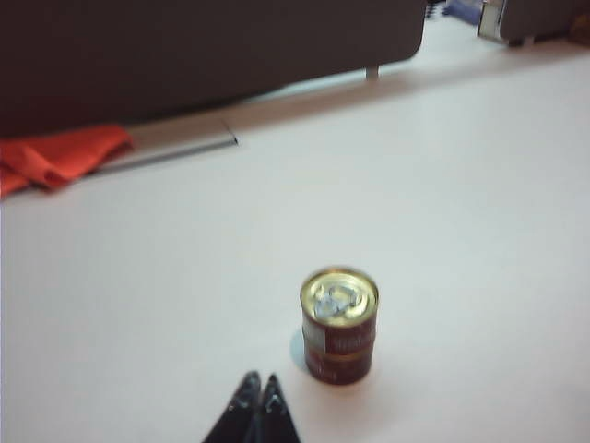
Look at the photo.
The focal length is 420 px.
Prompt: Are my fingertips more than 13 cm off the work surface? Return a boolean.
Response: true

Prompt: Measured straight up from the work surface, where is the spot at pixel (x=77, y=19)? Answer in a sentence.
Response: Measured up from the work surface, the spot at pixel (x=77, y=19) is at 16.7 cm.

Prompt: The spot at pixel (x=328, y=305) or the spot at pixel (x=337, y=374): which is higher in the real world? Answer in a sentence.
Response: Of the spot at pixel (x=328, y=305) and the spot at pixel (x=337, y=374), the spot at pixel (x=328, y=305) is higher.

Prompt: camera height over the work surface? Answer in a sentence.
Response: The camera is 29.0 cm above the work surface.

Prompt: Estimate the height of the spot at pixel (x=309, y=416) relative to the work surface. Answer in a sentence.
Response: Measured up from the work surface, the spot at pixel (x=309, y=416) is at 0.0 cm.

